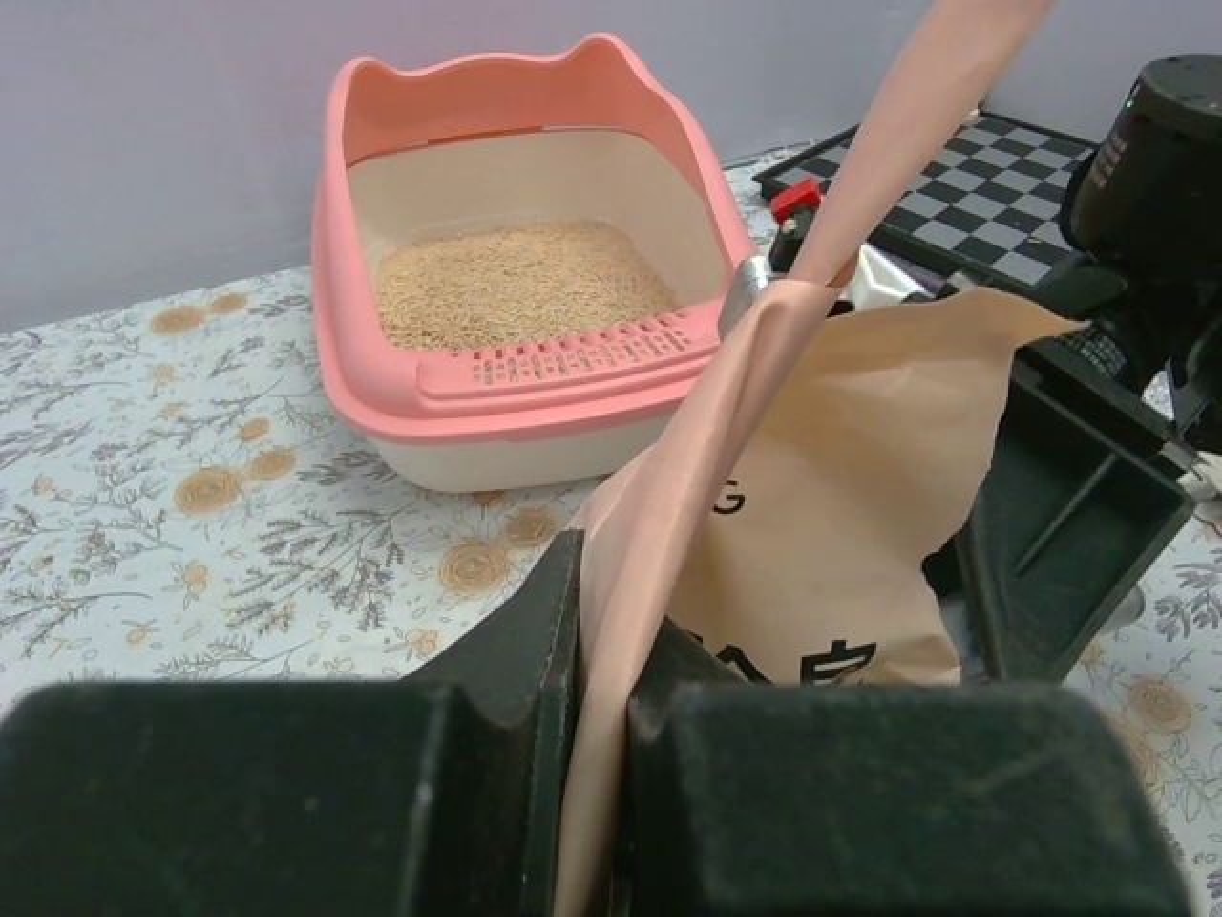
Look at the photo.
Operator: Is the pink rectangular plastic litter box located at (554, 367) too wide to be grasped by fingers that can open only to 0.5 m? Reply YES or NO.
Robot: NO
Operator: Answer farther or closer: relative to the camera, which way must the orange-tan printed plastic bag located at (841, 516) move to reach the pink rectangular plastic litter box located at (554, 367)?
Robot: farther
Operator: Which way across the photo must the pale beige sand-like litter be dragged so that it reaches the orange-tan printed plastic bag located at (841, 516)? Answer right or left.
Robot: right
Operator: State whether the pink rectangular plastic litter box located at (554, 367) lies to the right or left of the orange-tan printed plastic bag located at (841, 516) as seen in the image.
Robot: left
